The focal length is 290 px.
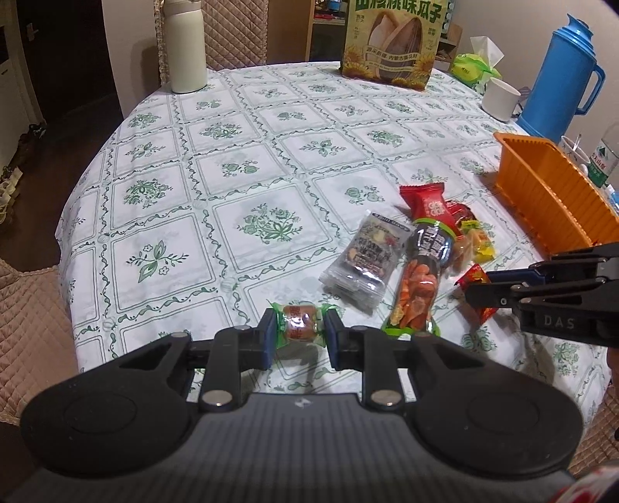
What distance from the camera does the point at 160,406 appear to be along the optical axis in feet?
0.172

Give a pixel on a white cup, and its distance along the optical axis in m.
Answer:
(501,98), 0.463 m

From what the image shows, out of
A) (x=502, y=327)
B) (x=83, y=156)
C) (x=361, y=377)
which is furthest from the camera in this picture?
(x=83, y=156)

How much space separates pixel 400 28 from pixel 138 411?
607 millimetres

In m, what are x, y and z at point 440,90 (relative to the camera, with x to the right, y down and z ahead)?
(0.324, -0.362, 0.551)

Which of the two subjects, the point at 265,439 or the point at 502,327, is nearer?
the point at 265,439

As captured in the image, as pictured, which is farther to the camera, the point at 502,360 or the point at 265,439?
the point at 502,360

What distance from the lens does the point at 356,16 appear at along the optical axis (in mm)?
392

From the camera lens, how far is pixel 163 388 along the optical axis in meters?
0.059

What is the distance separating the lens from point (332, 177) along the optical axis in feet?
0.965

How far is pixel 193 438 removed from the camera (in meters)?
0.045

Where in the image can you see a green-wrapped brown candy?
(300, 327)

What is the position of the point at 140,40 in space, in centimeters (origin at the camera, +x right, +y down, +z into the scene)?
(-68.7, -87.1, 84.9)

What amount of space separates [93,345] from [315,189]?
0.796 feet

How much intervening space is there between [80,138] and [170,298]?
7.368ft

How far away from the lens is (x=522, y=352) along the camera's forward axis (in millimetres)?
184

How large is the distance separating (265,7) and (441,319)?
3.872ft

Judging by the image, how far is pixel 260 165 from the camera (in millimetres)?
299

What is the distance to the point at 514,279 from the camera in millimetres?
177
